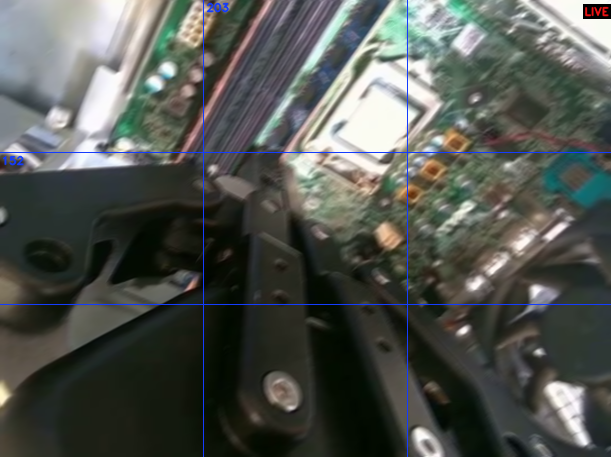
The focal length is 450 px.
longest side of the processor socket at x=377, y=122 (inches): 3.0
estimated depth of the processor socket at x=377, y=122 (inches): 9.3
